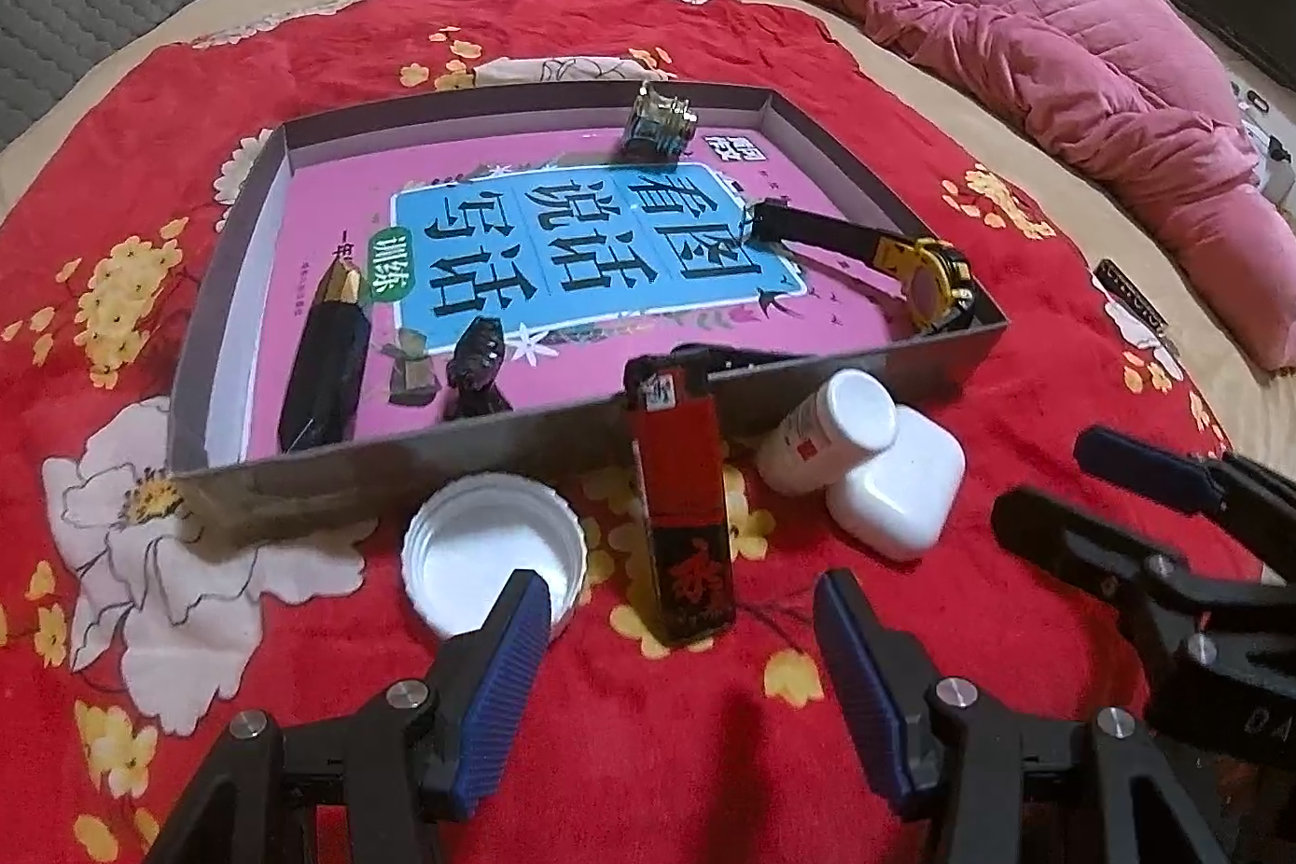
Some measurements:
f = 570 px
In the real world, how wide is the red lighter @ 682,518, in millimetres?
Around 22 millimetres across.
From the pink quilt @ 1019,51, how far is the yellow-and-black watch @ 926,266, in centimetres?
About 64.0 centimetres, straight-line.
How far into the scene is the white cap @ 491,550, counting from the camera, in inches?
It's about 5.9 inches away.
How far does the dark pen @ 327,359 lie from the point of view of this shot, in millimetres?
Roughly 148 millimetres.
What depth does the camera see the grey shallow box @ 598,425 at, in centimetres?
I'd estimate 15.6 centimetres.
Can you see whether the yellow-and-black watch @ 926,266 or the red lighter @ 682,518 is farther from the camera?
It's the yellow-and-black watch.
